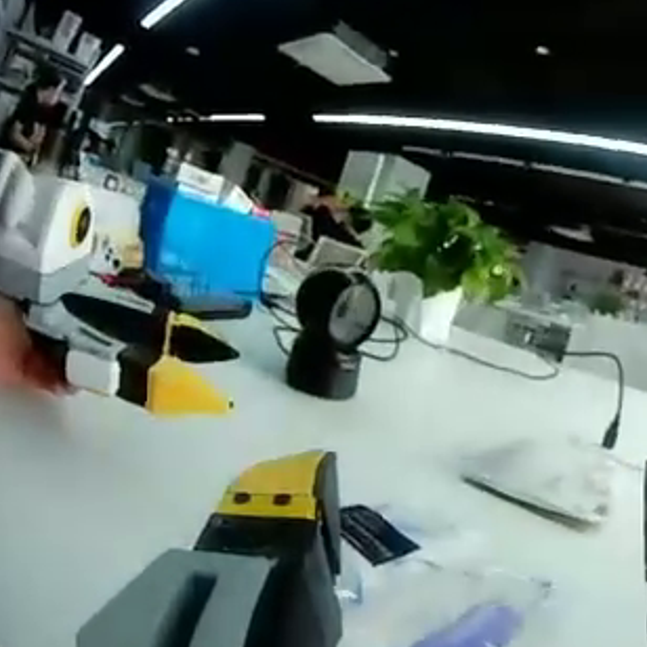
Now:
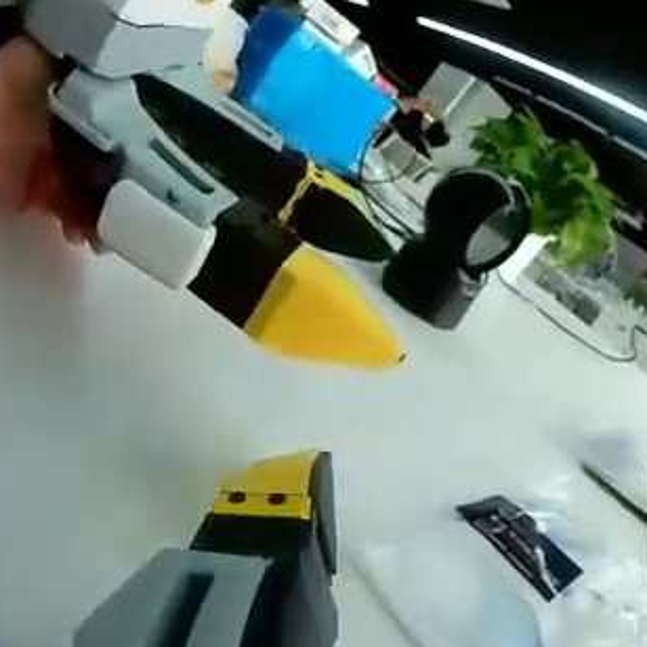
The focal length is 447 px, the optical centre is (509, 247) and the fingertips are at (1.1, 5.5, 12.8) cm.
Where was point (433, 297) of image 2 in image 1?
[323, 377]
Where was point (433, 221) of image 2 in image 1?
[305, 317]
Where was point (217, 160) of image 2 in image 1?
[114, 327]
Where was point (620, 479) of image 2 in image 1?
[504, 480]
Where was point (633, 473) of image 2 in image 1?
[522, 473]
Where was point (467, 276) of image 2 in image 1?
[342, 354]
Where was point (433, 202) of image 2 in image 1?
[299, 303]
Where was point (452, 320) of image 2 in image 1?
[347, 391]
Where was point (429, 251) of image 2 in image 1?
[312, 341]
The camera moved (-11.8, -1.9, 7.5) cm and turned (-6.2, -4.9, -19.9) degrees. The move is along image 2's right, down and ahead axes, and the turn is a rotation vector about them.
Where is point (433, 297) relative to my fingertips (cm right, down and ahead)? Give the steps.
Match in image 1: (323, 377)
Lens distortion: too large to triangulate
Depth by eye ≈ 35.8 cm
Right of the camera = (x - centre x) · depth / focal length = (433 - 509) · 35.8 / 447 = -6.1 cm
Down from the camera = (y - centre y) · depth / focal length = (297 - 247) · 35.8 / 447 = 4.0 cm
Offset = (right, down, depth) - fingertips = (-6.1, 4.0, 35.8) - (1.1, 5.5, 12.8) = (-7.2, -1.5, 23.0) cm
Between the fingers? no
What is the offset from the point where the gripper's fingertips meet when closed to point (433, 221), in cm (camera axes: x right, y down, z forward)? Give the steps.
Match in image 1: (305, 317)
Lens distortion: too large to triangulate
Depth by eye ≈ 36.0 cm
Right of the camera = (x - centre x) · depth / focal length = (433 - 509) · 36.0 / 447 = -6.1 cm
Down from the camera = (y - centre y) · depth / focal length = (221 - 247) · 36.0 / 447 = -2.1 cm
Offset = (right, down, depth) - fingertips = (-6.1, -2.1, 36.0) - (1.1, 5.5, 12.8) = (-7.2, -7.6, 23.2) cm
Between the fingers? no
